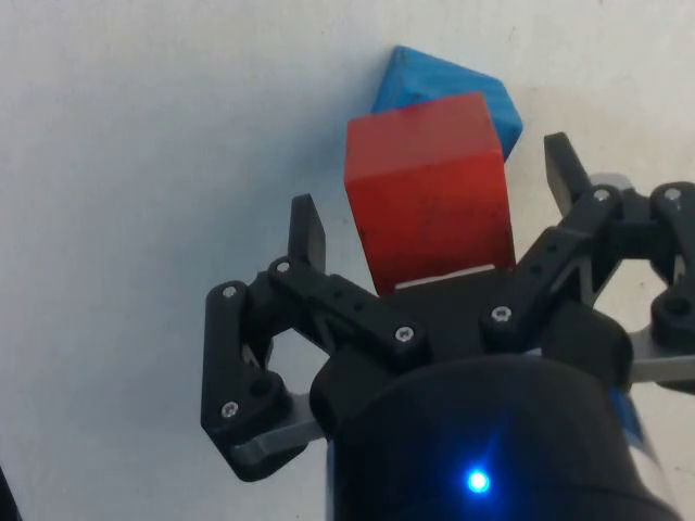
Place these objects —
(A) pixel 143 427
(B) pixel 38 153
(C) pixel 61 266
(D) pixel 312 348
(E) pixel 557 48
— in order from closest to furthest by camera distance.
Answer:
(E) pixel 557 48 → (B) pixel 38 153 → (C) pixel 61 266 → (D) pixel 312 348 → (A) pixel 143 427

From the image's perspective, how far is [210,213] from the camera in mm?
331

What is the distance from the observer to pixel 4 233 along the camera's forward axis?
0.342m

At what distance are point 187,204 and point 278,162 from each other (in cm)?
5.3

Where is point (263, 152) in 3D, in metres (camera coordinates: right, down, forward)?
(-0.041, -0.056, 0.311)

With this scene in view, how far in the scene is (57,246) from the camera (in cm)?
34.6

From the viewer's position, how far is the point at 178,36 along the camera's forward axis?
0.921 feet

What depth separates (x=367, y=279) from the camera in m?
0.352

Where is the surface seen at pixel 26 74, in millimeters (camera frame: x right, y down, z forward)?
(-142, -87, 293)

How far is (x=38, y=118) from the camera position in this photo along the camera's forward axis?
11.99 inches

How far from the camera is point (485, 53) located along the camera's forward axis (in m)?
0.281

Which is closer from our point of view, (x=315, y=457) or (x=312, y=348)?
(x=312, y=348)

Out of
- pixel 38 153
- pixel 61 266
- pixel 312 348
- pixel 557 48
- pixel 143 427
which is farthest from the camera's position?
pixel 143 427

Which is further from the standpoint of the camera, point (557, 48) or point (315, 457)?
point (315, 457)

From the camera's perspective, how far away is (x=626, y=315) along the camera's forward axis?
0.363 metres

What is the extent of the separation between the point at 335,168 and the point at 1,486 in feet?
1.129

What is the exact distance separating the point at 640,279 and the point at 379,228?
19.6 cm

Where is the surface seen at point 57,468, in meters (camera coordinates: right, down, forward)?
(-0.199, 0.133, 0.453)

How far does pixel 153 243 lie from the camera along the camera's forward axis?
1.125 ft

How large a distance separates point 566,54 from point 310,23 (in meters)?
0.108

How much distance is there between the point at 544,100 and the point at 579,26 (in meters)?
0.033

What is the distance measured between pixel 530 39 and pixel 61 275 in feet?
0.861

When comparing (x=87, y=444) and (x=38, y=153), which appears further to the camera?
(x=87, y=444)
